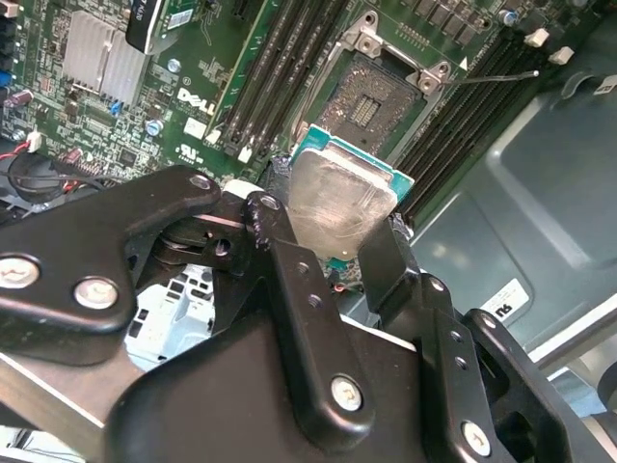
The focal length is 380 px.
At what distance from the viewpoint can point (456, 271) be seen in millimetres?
249

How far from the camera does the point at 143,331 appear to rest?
0.286 metres

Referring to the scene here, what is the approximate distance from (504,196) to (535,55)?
0.086 m

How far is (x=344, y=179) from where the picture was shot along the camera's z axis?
0.139 metres

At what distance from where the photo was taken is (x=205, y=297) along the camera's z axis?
340 mm

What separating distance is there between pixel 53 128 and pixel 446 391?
0.299m

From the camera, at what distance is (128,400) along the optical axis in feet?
0.176

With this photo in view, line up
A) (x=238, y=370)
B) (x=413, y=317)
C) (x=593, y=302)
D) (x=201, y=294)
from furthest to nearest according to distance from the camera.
(x=201, y=294), (x=593, y=302), (x=413, y=317), (x=238, y=370)

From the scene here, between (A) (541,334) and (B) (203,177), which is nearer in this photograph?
(B) (203,177)

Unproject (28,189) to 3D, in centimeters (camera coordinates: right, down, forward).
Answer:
(-20.2, -2.9, 27.5)

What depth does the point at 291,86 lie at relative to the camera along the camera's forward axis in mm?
245

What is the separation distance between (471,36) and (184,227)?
0.211 m

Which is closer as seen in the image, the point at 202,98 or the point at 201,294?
the point at 202,98

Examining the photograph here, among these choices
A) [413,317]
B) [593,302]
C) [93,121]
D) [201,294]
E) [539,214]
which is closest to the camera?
[413,317]

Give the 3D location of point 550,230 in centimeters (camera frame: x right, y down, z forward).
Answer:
(12.8, 0.0, 19.8)

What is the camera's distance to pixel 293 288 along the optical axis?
7.8cm

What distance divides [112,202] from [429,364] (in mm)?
76

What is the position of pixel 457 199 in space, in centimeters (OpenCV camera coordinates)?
(11.1, -2.2, 28.1)

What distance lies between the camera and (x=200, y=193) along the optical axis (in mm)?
99

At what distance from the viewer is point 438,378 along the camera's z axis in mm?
77

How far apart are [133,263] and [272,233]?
34 millimetres

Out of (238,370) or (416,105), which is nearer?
(238,370)

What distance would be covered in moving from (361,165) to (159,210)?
78 mm
